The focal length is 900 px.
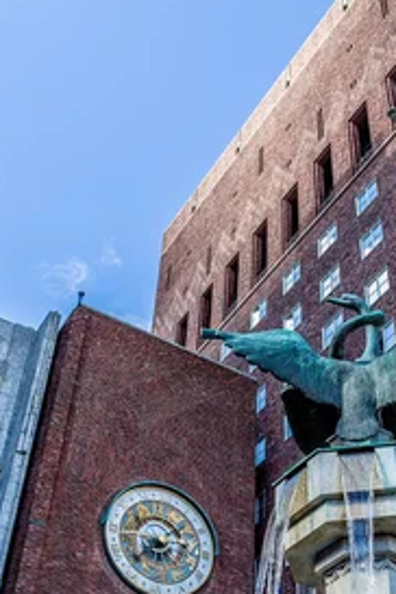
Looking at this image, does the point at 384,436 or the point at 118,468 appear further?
the point at 118,468

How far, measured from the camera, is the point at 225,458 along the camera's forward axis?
104ft

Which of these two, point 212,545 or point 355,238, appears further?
point 355,238

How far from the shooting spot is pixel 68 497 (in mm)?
26779

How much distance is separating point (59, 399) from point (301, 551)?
64.7 feet

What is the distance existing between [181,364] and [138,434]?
4284mm

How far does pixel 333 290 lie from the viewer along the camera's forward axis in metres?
39.1

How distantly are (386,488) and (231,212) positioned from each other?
4571 centimetres

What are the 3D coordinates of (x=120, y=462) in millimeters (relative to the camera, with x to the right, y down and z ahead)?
(-2446, 5262, 28716)

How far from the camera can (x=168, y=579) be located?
2707cm

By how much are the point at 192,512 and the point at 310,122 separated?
2761 cm

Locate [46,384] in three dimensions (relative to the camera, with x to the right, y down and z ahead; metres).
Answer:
(-4.90, 2.87, 29.95)

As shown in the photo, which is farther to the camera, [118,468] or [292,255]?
[292,255]

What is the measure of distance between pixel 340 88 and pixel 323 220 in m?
9.13

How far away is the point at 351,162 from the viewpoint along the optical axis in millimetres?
43650

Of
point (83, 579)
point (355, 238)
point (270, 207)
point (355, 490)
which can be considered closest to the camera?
point (355, 490)

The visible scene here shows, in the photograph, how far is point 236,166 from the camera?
57.5 m

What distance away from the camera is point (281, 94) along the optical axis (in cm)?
5641

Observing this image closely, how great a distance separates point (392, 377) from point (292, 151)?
40717mm

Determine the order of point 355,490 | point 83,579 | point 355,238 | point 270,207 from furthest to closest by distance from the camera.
point 270,207
point 355,238
point 83,579
point 355,490

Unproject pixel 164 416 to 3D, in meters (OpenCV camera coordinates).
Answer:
(-1.15, 4.12, 31.07)

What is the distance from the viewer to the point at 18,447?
90.2 ft

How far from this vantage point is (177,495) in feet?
96.2
